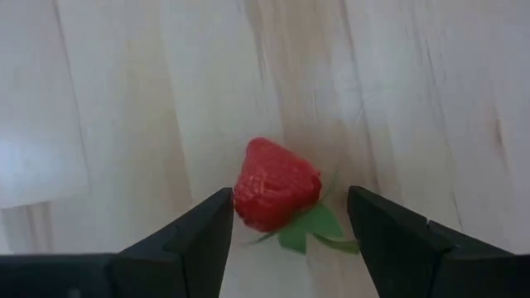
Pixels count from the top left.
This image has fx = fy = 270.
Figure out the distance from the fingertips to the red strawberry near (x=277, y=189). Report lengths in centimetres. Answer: 1.6
